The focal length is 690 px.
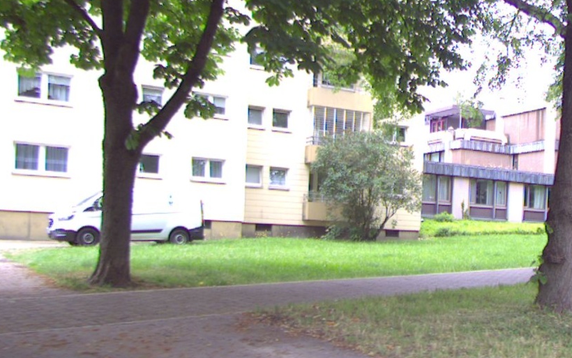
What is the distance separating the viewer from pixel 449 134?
55164 millimetres

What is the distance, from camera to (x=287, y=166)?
32786 mm

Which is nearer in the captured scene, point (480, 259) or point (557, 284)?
point (557, 284)

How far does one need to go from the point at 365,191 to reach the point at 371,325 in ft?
73.3

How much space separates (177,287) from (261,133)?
67.1 ft

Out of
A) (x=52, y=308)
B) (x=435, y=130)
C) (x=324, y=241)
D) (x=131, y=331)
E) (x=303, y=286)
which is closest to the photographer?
(x=131, y=331)

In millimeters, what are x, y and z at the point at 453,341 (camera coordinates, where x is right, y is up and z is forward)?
(1788, -1682, 7201)

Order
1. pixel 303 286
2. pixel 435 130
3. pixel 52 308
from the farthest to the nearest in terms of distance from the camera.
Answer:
pixel 435 130 → pixel 303 286 → pixel 52 308

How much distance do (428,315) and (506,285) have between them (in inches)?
191

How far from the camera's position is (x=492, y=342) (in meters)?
7.11

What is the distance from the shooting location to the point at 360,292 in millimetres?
12232

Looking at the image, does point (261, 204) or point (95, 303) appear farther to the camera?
point (261, 204)

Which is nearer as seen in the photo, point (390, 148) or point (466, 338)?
point (466, 338)

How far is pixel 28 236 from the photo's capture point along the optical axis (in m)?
27.9

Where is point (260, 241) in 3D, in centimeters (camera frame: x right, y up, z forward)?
(-87, -227, 2646)

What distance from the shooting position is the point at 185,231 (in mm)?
24998

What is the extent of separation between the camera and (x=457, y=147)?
54.3 meters

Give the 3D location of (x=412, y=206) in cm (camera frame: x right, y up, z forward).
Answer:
(645, -130, 3480)

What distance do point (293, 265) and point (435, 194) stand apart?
26.5 meters

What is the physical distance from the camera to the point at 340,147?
30.4 meters

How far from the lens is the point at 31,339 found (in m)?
7.62

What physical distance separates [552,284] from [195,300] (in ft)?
17.3

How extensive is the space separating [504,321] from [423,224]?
29890 millimetres
